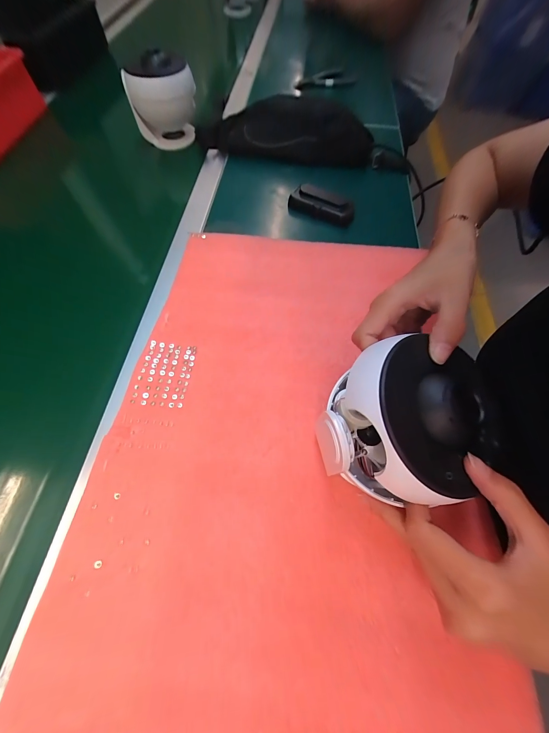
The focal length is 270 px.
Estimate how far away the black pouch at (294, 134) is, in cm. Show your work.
Opposite edges: (195, 128), (372, 150)
Actual size: about 34.1 cm
Size in pixels = sqrt((372 - 195)^2 + (150 - 128)^2) = 178 px
Depth = focal length * actual size / size in pixels = 270 * 34.1 / 178 = 51.7 cm
